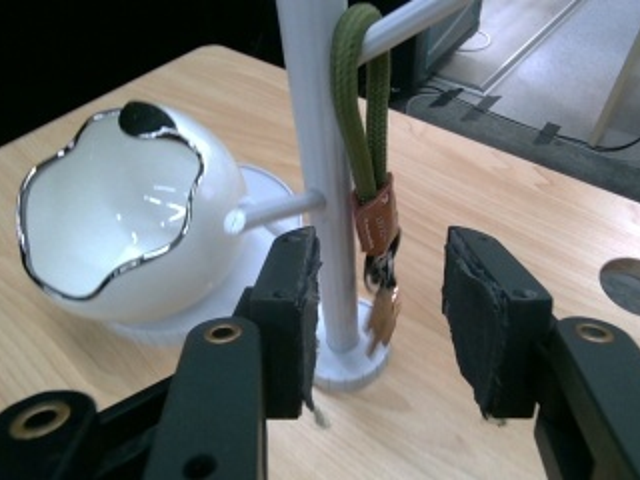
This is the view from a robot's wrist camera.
Kindly provide the distance between the green strap at 351,113 and the post at 319,181.
a: 1.6cm b: 3.6cm
b
Report the point-to-point distance between the peg at 415,23 and the spot at 505,389.
a: 3.0cm b: 1.7cm c: 9.2cm d: 5.3cm
c
Camera distance of the green strap at 351,113?
a: 9.2cm b: 13.1cm
b
Depth estimate for the peg at 415,23, please.
a: 5.5cm b: 11.3cm
b
From the camera, how far is the spot at 299,87?
a: 4.0cm b: 7.4cm c: 13.6cm
c
Compare the spot at 559,47 with the post at 319,181: which one is closer to the camera?
a: the post at 319,181 b: the spot at 559,47
a
